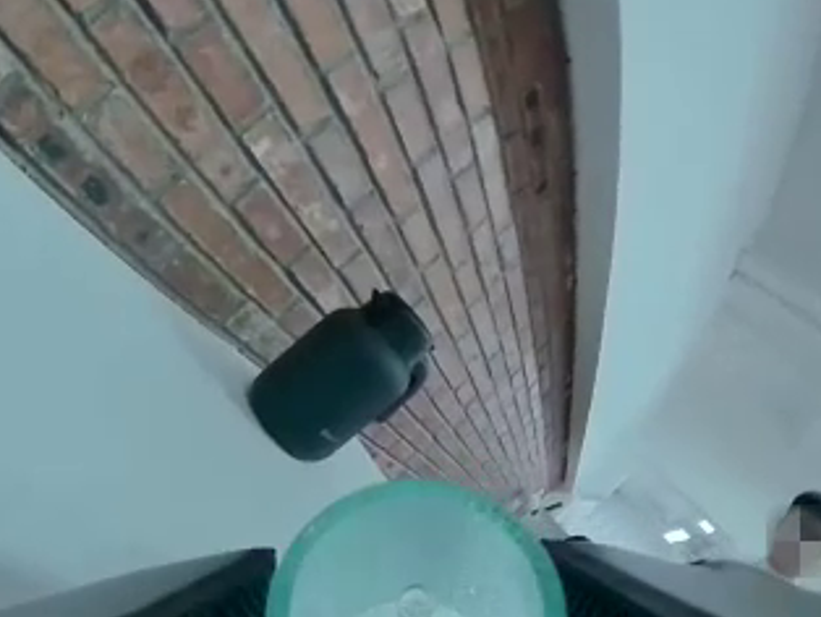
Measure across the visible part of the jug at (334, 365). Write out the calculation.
Physical size ≈ 13.1 cm
Opposite edges: (307, 334), (380, 419)
Size in pixels = √((380 - 307)² + (419 - 334)²) = 112 px
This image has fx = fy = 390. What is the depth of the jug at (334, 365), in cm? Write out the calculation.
Depth = focal length · physical size / size in pixels = 390 · 13.1 / 112 = 45.6 cm
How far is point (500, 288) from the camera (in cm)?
85.8
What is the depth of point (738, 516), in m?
2.464
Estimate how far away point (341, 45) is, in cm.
37.2
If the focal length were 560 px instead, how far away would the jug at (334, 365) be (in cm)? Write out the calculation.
Depth = focal length · physical size / size in pixels = 560 · 13.1 / 112 = 65.5 cm
